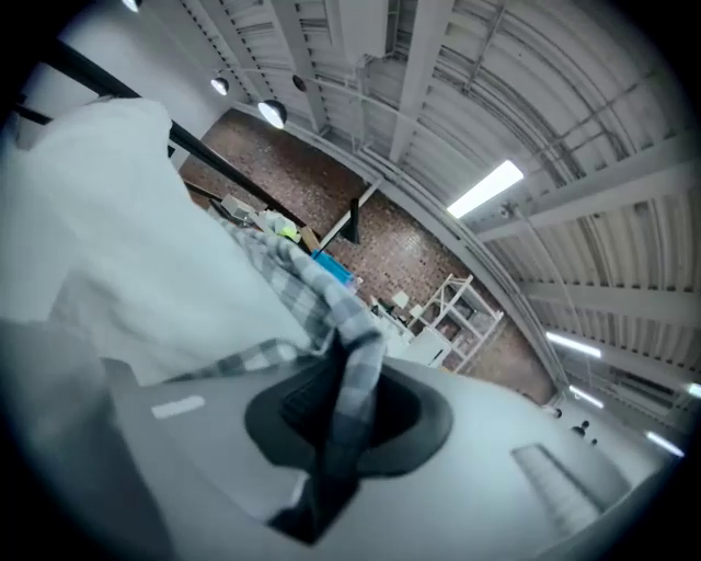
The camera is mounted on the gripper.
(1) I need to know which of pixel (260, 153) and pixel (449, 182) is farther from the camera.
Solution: pixel (260, 153)
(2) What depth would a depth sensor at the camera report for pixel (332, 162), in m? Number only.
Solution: 2.9
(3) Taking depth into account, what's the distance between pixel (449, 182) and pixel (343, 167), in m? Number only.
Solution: 2.0
